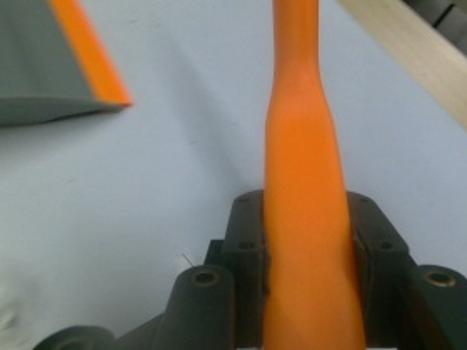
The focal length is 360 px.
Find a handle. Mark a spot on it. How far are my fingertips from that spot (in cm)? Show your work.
Where the fingertips would meet: at (298, 227), depth: about 11.2 cm
Handle: at (309, 250), depth: about 8.3 cm
Ahead = object depth - fingertip depth = 8.3 - 11.2 = -2.9 cm
Right of the fingertips: about 0.0 cm
Down from the fingertips: about 0.3 cm
Straight-line distance = sqrt(ahead^2 + right^2 + down^2) = sqrt((-2.9)^2 + 0.0^2 + 0.3^2) = 2.9 cm
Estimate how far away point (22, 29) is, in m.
0.203
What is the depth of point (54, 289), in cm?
13.5
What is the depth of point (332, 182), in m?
0.091
